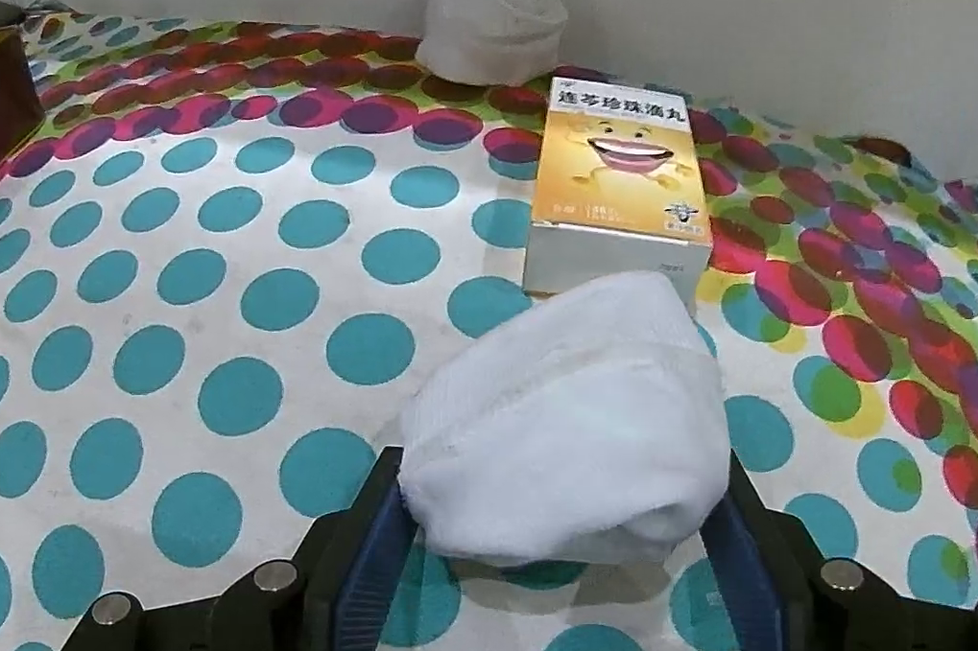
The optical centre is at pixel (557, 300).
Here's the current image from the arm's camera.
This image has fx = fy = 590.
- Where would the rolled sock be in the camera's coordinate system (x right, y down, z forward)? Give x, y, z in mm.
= (3, 20, 91)
